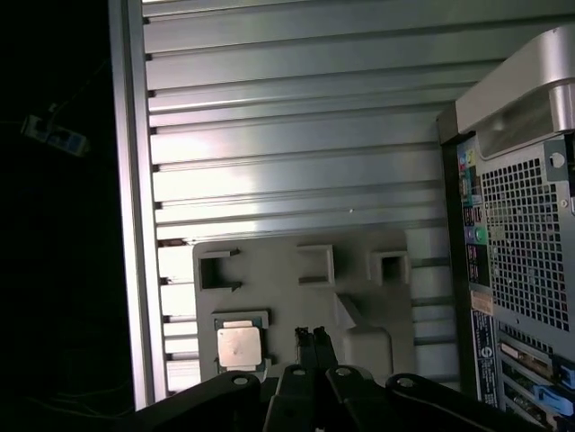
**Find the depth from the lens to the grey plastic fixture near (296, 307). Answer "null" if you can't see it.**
around 14.2 inches

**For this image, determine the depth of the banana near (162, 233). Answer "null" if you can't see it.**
null

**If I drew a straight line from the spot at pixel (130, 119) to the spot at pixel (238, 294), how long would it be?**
around 8.6 inches

